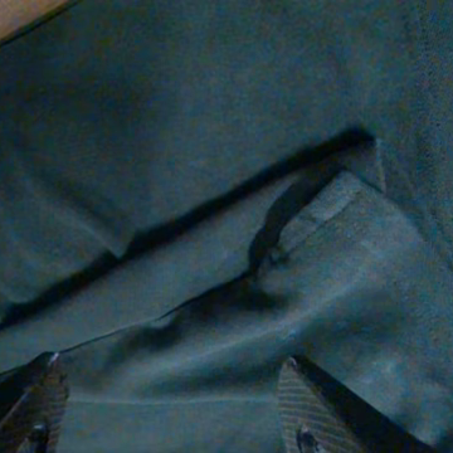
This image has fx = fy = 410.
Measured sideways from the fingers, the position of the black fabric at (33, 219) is 0.080 m left.
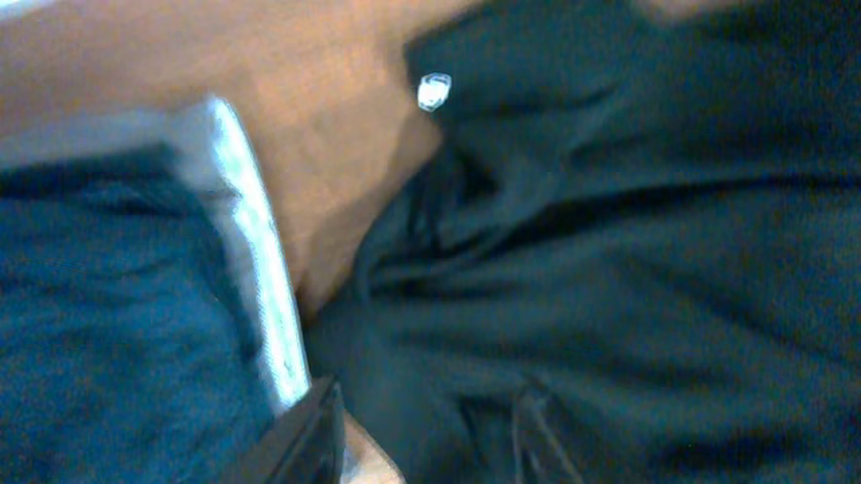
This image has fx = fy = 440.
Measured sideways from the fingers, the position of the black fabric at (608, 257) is 0.118 m right.
